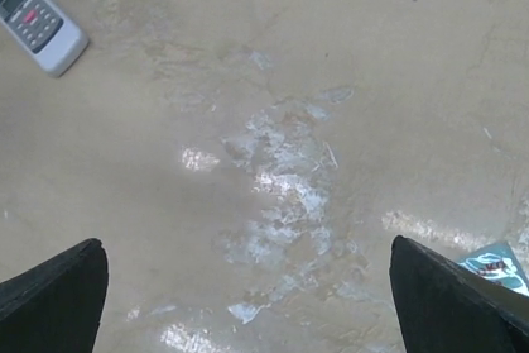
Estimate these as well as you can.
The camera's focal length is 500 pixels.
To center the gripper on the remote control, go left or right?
left

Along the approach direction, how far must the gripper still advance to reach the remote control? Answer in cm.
36.5

